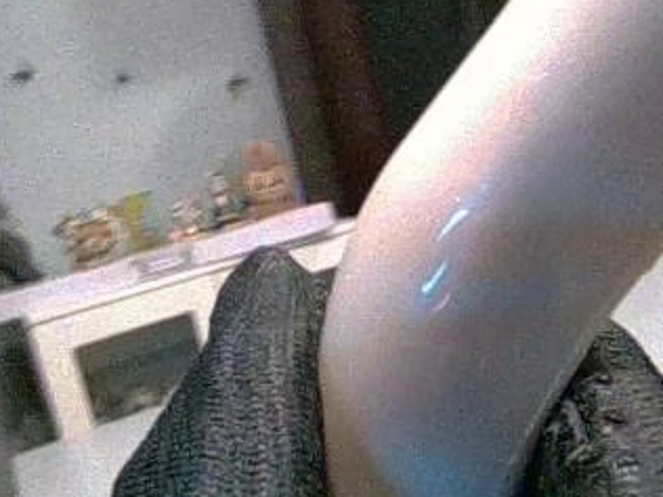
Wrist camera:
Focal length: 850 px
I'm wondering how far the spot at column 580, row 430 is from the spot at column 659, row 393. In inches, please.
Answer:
0.4 inches
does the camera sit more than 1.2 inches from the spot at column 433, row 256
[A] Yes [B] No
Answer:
A
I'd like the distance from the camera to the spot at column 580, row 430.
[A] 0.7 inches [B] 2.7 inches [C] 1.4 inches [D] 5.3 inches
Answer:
B
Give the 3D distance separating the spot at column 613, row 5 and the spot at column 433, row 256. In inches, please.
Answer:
0.9 inches
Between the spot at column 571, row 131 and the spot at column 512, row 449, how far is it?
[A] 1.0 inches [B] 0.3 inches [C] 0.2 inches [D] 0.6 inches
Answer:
A
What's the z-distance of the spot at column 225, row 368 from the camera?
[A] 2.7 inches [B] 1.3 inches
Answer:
A
